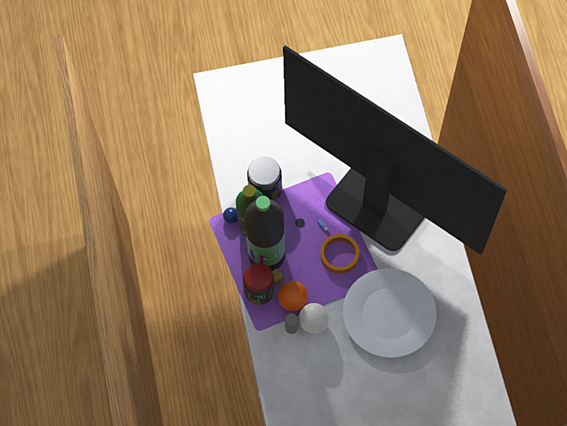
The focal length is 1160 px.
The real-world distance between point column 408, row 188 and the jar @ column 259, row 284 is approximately forty centimetres.
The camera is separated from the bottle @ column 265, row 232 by two hundred fifty-four centimetres.
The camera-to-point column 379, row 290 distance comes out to two hundred seventy-three centimetres.
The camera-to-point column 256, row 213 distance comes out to two hundred fifty-one centimetres.
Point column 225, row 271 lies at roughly three hundred seventy centimetres from the camera.
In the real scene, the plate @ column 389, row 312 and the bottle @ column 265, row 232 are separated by thirty-eight centimetres, point to point.
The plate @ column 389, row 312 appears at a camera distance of two hundred seventy-one centimetres.
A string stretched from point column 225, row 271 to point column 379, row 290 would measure one hundred five centimetres.
